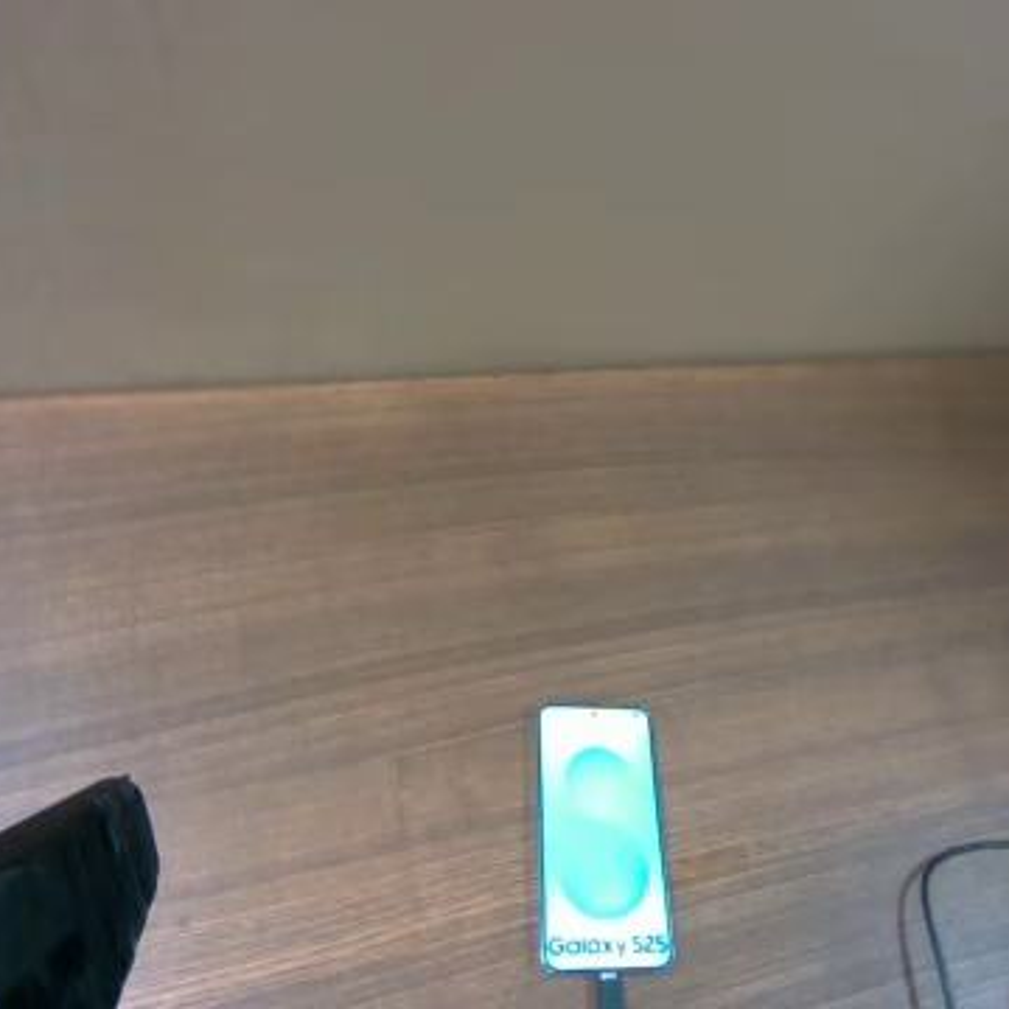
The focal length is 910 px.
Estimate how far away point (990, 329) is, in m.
0.838
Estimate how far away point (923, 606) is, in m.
0.665
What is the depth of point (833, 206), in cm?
64.8
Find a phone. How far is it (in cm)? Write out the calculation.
Location: (609, 912)
Endpoints: (542, 840), (660, 837)
Span in the image = √((660 - 542)² + (840 - 837)²) = 118 px
Physical span ≈ 6.6 cm
Distance = focal length · physical span / span in the image = 910 · 6.6 / 118 = 50.9 cm
